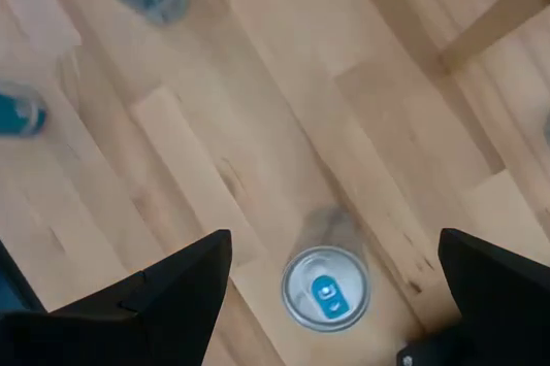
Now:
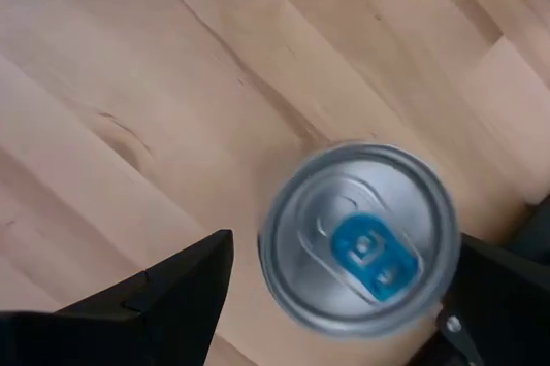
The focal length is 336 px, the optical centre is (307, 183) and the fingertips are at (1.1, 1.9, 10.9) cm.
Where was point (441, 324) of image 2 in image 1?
[399, 360]
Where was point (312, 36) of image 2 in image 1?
[364, 143]
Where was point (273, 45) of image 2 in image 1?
[337, 144]
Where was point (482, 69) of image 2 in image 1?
[482, 189]
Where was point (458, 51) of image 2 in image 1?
[467, 172]
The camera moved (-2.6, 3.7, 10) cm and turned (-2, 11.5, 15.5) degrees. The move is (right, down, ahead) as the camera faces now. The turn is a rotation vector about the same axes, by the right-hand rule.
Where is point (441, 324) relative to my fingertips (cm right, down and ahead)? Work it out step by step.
Match in image 1: (399, 360)
Lens distortion: small
Corrected for the turn = (399, 360) rotated by (2, -11.5, -15.5) degrees = (369, 318)
Disparity in x = 369 - 441 = -72 px
Pixels from centre = 369 - 307 = 62 px
Depth = (focal length * move right - pixels from centre * move ahead) / disparity = (336 * (-2.6) - 62 * 10) / (-72) = (-873.6 - 620) / (-72) = -1493.6 / (-72) = 20.7 cm
Right of the camera = (x - centre x) * depth / focal length = (441 - 307) * 20.7 / 336 = 8.3 cm
Down from the camera = (y - centre y) * depth / focal length = (324 - 183) * 20.7 / 336 = 8.7 cm
Offset = (right, down, depth) - fingertips = (8.3, 8.7, 20.7) - (1.1, 1.9, 10.9) = (7.2, 6.8, 9.8) cm
Would closing now pinch that exact spot? no
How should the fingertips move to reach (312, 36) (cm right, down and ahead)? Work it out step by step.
Match in image 1: (364, 143)
Lens distortion: small
Corrected for the turn = (364, 143) rotated by (2, -11.5, -15.5) degrees = (283, 127)
Disparity in y = 127 - 36 = 91 px
Pixels from centre = 127 - 183 = -56 px
Depth = (focal length * move down - pixels from centre * move ahead) / disparity = (336 * 3.7 - (-56) * 10) / 91 = (1243.2 - (-560)) / 91 = 1803.2 / 91 = 19.8 cm
Right of the camera = (x - centre x) * depth / focal length = (312 - 307) * 19.8 / 336 = 0.3 cm
Down from the camera = (y - centre y) * depth / focal length = (36 - 183) * 19.8 / 336 = -8.7 cm
Offset = (right, down, depth) - fingertips = (0.3, -8.7, 19.8) - (1.1, 1.9, 10.9) = (-0.8, -10.6, 8.9) cm
Would closing now pinch that exact spot? no
